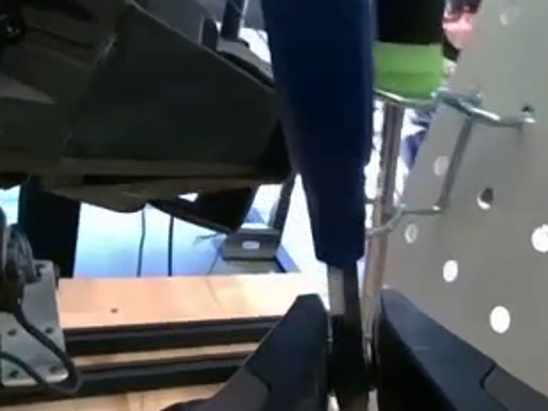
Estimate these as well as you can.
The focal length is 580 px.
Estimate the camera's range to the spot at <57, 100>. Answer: 10.8 centimeters or so.
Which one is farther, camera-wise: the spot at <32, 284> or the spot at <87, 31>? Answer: The spot at <32, 284>.
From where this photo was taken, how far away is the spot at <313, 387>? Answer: I'd estimate 6.8 centimeters.
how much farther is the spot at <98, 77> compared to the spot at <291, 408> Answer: By about 4.3 centimeters.
